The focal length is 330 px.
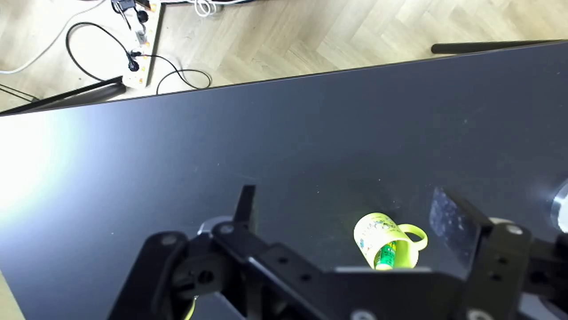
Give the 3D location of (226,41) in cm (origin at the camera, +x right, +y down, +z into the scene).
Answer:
(-22.3, -45.4, 123.1)

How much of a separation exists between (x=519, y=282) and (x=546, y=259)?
39mm

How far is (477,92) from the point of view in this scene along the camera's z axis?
1.959ft

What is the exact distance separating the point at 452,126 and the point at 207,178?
464 mm

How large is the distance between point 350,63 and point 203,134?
3.092 ft

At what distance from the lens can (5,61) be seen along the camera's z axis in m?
1.157

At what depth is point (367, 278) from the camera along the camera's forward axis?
94 mm

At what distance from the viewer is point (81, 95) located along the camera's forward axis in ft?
3.679

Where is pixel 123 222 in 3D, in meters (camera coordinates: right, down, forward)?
(-0.288, 0.109, 0.579)

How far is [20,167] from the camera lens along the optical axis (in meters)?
0.525

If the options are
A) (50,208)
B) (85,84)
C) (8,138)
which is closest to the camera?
(8,138)

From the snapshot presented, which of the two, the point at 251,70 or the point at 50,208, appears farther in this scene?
the point at 251,70

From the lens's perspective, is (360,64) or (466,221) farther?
(360,64)

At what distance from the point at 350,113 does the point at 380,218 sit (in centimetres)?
21.4

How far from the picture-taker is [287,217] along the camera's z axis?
2.045 ft

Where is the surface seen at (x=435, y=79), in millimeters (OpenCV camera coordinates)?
(265, -146, 578)

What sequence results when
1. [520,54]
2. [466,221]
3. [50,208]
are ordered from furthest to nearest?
[520,54], [50,208], [466,221]

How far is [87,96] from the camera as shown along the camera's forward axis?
44.45 inches

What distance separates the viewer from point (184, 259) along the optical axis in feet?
0.337

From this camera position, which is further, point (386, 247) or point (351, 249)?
point (351, 249)

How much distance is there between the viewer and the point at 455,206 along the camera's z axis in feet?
0.455

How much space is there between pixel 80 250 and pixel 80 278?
59mm

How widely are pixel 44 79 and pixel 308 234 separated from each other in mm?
1164
